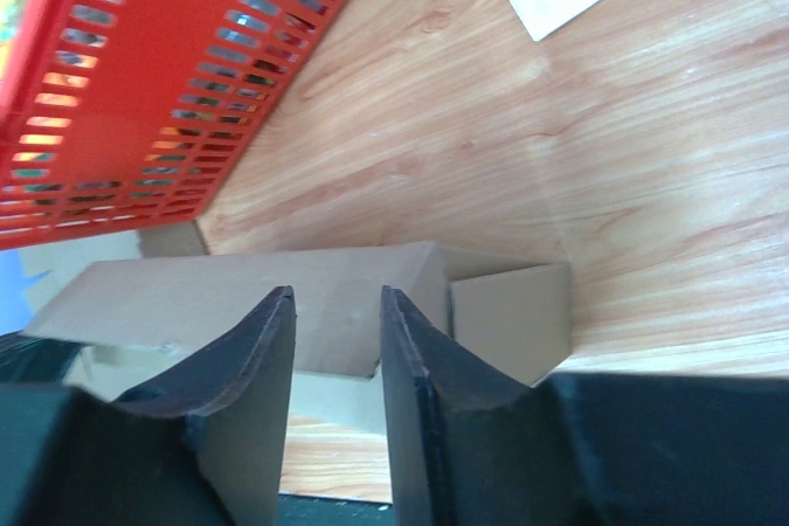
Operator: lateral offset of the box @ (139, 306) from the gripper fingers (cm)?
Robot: 9.8 cm left
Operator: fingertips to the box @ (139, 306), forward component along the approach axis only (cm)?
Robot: 6.1 cm
